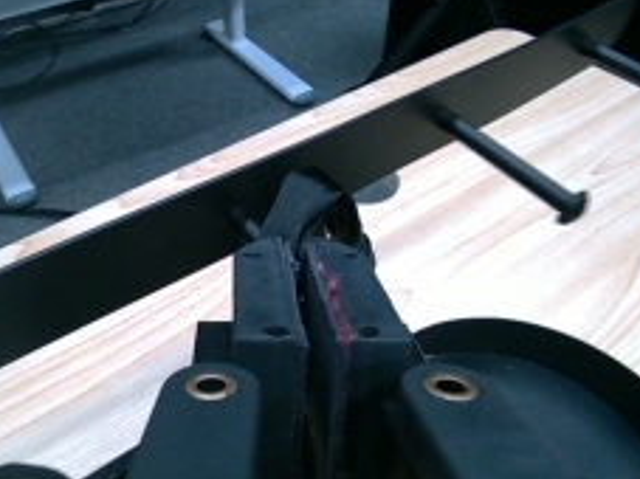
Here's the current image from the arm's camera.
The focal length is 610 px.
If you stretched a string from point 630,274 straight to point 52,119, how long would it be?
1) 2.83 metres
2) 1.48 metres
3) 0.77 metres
2)
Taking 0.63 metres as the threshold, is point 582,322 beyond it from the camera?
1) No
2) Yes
1)
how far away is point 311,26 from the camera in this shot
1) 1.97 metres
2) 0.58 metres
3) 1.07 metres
1)
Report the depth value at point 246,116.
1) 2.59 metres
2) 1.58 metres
2)
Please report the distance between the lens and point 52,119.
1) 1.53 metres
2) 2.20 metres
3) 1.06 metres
1)
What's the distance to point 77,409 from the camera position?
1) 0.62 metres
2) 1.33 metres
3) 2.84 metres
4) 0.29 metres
4)
